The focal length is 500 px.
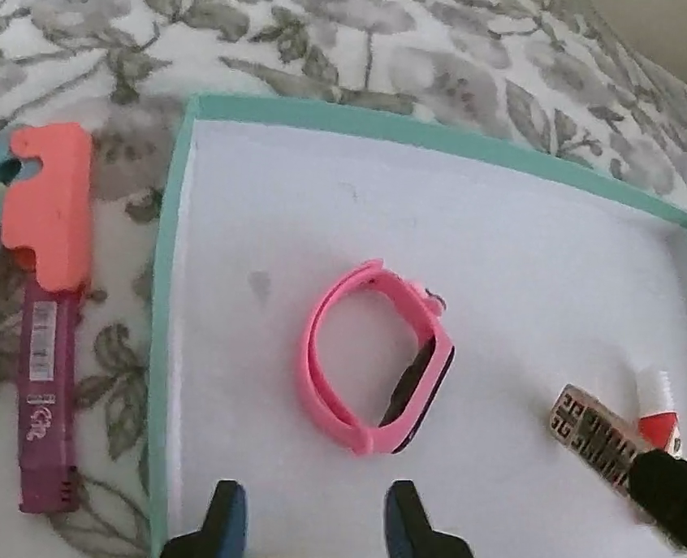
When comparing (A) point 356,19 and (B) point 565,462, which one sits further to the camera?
(A) point 356,19

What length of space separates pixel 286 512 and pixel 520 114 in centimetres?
23.9

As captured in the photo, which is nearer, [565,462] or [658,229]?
[565,462]

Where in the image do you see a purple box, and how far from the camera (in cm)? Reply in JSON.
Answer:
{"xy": [50, 404], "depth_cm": 13.1}

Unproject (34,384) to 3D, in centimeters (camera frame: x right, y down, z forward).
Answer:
(-9.6, 2.9, 13.1)

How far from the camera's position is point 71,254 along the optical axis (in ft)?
0.473

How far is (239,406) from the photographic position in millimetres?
156

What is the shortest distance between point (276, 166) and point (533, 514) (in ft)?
0.563

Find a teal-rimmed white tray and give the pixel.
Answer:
(444, 123)

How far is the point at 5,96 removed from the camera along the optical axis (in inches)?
6.96

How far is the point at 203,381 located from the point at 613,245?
220mm

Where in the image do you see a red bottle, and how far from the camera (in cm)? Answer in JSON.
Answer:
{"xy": [659, 412], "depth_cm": 19.4}

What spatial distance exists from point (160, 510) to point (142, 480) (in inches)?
1.15

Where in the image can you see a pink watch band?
[371,363]

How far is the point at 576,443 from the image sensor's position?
16.9cm

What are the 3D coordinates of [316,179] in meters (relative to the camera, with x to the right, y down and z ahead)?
(-0.011, -0.040, 0.199)

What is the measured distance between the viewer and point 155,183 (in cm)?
18.2

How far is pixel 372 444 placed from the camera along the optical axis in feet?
0.480

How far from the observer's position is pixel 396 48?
0.833 feet

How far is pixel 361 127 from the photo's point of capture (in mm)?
192

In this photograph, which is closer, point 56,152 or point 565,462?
point 56,152

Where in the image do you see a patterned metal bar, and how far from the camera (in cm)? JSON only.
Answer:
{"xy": [594, 436], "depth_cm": 16.1}
